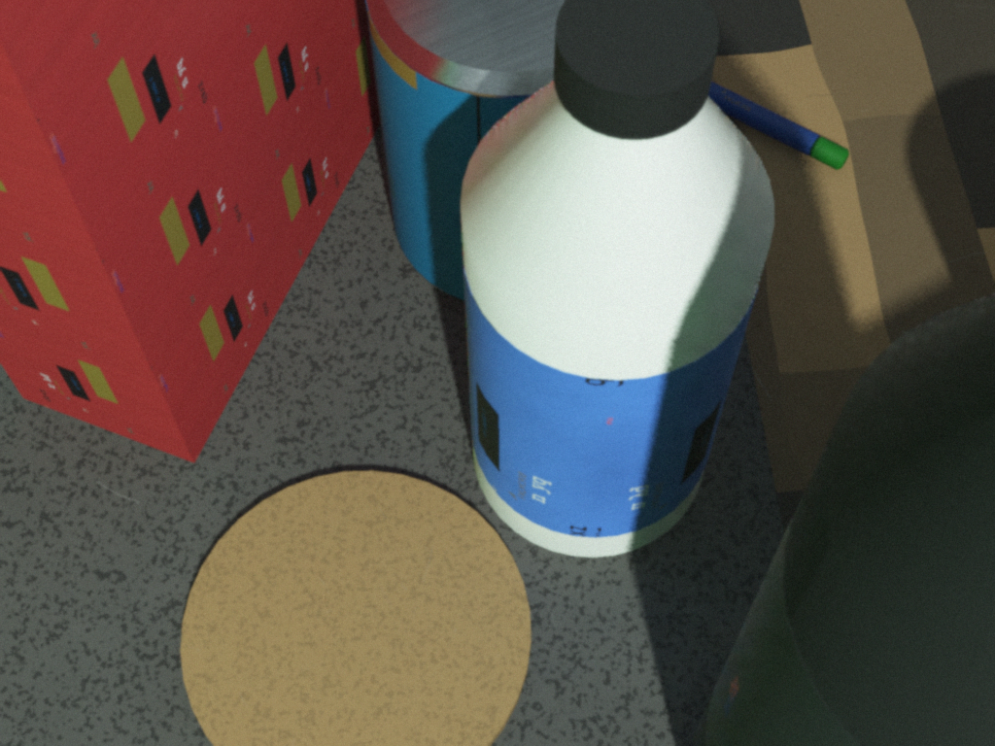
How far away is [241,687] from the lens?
15.24 inches

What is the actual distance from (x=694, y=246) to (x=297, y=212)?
0.18 meters

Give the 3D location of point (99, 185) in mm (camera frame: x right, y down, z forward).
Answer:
(-86, -41, 313)

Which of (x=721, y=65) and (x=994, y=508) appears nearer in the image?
(x=994, y=508)

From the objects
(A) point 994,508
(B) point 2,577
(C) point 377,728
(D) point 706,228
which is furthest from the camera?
(B) point 2,577

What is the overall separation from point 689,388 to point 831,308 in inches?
5.32

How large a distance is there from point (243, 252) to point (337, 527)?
8.2cm

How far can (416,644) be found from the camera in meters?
0.39

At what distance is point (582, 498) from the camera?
37.2 cm

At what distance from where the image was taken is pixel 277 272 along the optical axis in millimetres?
434

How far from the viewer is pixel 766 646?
0.26 metres

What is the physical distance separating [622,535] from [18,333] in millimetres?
171

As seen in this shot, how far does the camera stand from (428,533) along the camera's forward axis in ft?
1.34

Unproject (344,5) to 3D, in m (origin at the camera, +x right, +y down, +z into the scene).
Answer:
(-0.044, -0.105, 0.413)

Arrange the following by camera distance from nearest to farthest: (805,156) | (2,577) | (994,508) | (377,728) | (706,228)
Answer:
(994,508) < (706,228) < (377,728) < (2,577) < (805,156)

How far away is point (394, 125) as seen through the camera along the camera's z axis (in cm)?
38.9

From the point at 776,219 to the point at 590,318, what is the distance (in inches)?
7.23

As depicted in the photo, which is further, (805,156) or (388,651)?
(805,156)

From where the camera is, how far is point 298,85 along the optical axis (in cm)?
40.1

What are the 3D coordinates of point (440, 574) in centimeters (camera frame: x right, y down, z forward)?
(-1.6, 5.6, 40.2)

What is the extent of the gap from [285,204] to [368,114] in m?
0.06

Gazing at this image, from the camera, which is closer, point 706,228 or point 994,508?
point 994,508

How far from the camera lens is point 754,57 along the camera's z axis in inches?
19.37
